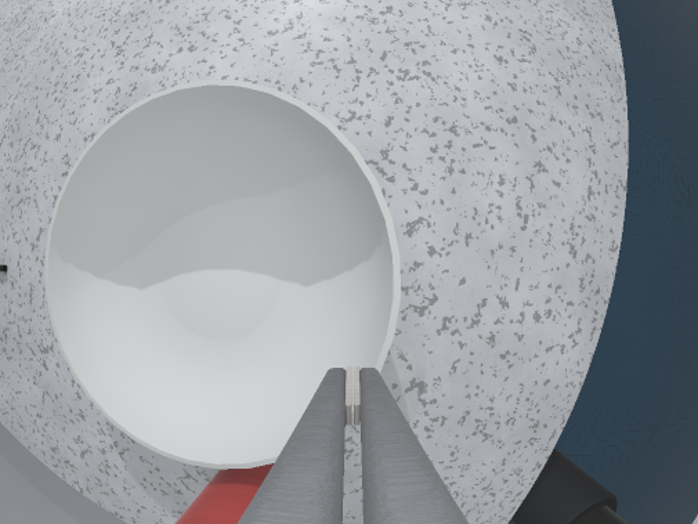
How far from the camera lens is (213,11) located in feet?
0.558

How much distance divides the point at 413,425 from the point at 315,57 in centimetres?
23.5

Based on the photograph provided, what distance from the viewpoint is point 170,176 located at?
15.8cm

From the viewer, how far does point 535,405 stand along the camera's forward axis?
0.591 ft

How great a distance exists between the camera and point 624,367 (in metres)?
1.003

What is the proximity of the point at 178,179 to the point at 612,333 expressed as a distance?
1491mm

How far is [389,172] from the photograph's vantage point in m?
0.176

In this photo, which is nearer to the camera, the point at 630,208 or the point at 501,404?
the point at 501,404

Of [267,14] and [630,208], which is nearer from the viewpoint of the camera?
[267,14]

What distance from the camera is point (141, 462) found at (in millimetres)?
167

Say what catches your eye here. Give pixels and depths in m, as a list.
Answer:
- cup [206, 523]: 0.093 m
- bowl [219, 270]: 0.167 m

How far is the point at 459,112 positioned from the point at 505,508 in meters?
0.290

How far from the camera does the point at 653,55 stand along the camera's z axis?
104.1cm

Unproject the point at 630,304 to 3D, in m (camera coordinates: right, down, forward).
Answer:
(1.204, 0.204, 1.004)

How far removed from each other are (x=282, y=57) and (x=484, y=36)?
14.6 centimetres

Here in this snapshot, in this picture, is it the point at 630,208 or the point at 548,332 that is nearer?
the point at 548,332

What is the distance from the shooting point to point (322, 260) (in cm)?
16.3

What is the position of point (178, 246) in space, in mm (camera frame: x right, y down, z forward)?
(-96, -8, 166)
